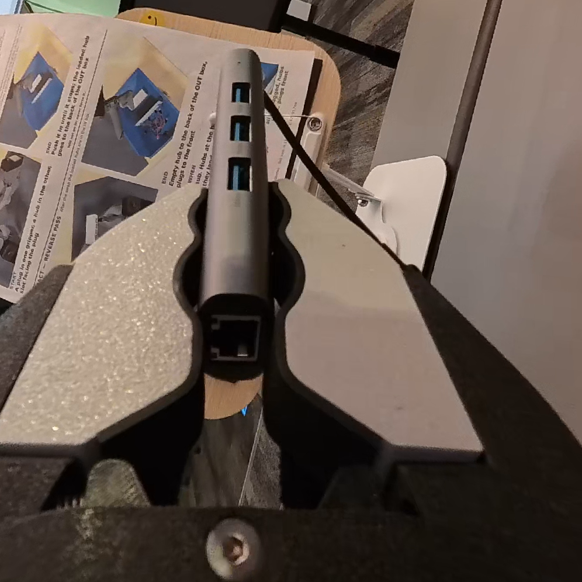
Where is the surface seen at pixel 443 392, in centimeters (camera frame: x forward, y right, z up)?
(7.7, 2.2, -1.4)

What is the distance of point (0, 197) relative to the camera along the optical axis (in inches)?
16.73

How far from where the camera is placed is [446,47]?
1.567ft

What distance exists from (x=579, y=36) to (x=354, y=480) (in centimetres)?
38.0

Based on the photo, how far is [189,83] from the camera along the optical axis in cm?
39.2

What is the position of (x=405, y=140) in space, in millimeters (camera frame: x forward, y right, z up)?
(520, 124, 173)

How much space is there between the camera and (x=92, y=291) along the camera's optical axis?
0.085 m

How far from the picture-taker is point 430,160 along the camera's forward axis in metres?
0.462

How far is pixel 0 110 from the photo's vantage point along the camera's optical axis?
43.1 cm

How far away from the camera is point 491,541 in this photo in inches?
2.44

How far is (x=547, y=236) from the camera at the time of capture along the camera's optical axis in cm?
32.5

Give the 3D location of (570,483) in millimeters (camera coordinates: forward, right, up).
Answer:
(69, 35, -23)

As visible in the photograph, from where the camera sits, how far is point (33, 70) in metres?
0.414
